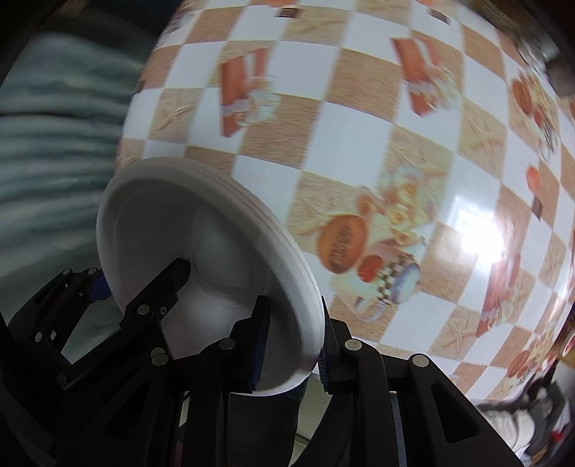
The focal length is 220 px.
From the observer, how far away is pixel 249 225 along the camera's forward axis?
6.5 cm

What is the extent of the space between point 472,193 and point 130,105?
0.370 m

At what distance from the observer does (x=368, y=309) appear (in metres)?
0.172

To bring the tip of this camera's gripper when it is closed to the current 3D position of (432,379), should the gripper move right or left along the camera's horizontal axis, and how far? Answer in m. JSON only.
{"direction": "right", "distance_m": 0.047}

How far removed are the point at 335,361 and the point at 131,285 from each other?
0.124 metres

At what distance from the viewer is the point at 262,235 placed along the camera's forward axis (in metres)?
0.065

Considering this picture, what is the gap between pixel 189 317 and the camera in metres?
0.129

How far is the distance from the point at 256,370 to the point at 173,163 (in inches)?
3.08

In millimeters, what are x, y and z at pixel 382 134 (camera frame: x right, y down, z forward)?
(69, -83, 141)

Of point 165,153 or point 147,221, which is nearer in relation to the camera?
point 147,221

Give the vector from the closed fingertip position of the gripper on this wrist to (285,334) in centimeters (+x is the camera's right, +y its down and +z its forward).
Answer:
(-0.3, 0.6, -2.8)

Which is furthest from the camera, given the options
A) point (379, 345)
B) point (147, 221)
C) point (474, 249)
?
point (379, 345)

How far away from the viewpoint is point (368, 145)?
14.5 centimetres

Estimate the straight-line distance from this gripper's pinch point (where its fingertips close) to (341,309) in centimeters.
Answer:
6.6

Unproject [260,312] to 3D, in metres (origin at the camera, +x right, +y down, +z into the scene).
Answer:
(-0.013, 0.030, 0.097)

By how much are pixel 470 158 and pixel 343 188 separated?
114 mm

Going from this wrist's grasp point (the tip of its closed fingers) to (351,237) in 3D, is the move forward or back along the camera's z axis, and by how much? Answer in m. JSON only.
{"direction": "forward", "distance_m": 0.035}

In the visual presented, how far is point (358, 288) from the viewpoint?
0.559 ft

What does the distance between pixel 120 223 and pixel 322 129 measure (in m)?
0.150

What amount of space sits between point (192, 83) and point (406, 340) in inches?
12.50

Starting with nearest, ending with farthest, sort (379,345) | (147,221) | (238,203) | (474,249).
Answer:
(238,203) < (147,221) < (474,249) < (379,345)

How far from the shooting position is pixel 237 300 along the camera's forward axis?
0.127 m

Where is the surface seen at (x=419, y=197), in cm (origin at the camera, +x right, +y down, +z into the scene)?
(9.8, -3.6, 14.4)

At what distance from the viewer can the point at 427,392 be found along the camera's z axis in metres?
0.049

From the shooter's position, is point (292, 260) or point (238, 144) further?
point (238, 144)

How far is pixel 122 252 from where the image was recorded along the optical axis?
0.357ft

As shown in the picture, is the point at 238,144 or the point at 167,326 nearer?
the point at 167,326
